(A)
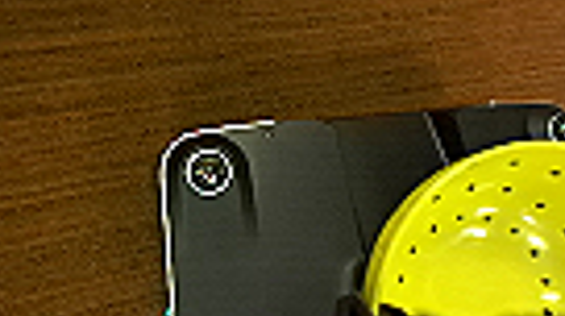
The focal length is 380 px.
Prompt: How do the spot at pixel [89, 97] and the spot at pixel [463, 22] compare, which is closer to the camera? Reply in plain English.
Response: The spot at pixel [89, 97] is nearer the lens.

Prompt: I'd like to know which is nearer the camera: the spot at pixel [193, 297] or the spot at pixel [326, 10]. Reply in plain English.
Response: The nearer one is the spot at pixel [193, 297].

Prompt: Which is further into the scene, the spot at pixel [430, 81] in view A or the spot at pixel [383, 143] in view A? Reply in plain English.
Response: The farther one is the spot at pixel [430, 81] in view A.

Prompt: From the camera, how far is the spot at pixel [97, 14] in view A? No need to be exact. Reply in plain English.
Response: Estimated at 77 cm.

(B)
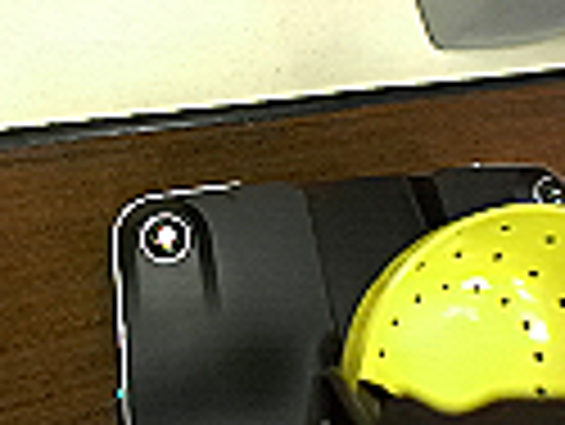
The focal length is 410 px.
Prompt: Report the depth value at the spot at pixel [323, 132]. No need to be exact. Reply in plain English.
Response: That's 79 cm.

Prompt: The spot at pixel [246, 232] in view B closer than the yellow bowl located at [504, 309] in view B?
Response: No

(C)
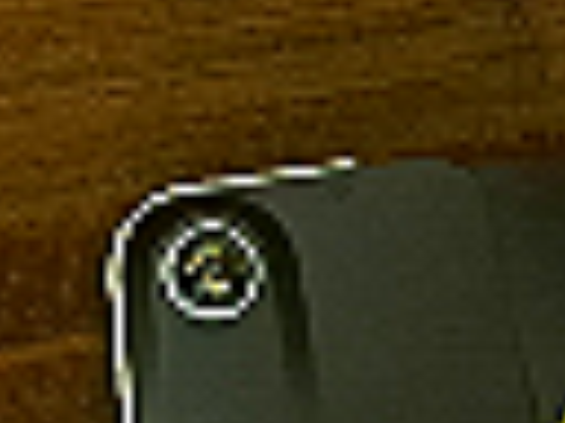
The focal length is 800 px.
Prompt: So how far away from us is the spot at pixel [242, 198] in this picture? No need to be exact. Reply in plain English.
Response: 48 cm.

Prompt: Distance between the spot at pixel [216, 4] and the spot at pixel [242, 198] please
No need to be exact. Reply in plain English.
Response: Best guess: 37 cm.

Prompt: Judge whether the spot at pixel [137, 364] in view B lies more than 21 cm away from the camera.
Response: Yes

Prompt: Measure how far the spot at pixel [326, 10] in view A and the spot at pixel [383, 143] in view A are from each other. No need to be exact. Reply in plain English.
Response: Around 41 cm.

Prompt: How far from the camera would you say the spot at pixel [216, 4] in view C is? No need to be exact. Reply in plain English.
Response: Looks like 79 cm.

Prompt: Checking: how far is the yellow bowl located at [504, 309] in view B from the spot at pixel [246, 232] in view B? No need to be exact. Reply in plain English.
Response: I'd say 35 cm.

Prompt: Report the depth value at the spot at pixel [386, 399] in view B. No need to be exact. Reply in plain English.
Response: Roughly 11 cm.

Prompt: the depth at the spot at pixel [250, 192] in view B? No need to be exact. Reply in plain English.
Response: Around 50 cm.

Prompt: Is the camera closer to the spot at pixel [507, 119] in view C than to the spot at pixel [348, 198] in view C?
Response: No

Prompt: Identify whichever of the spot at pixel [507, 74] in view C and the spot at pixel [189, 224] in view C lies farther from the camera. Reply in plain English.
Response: The spot at pixel [507, 74] in view C is more distant.

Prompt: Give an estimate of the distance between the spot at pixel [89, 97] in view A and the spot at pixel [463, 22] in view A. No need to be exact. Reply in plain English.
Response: Straight line: 83 cm.

